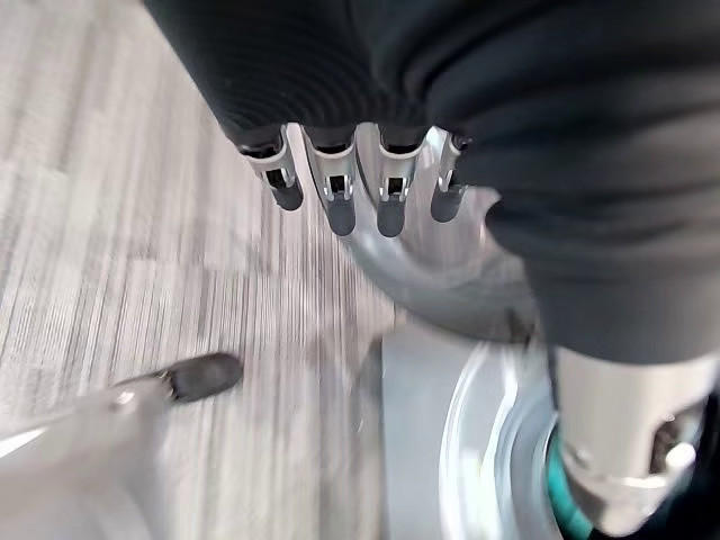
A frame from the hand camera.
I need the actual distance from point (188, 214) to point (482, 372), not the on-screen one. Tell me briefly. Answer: 52.9 cm or so.
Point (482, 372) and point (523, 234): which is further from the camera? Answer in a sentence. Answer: My answer is point (482, 372).
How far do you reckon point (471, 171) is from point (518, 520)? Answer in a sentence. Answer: I'd say 46.1 cm.
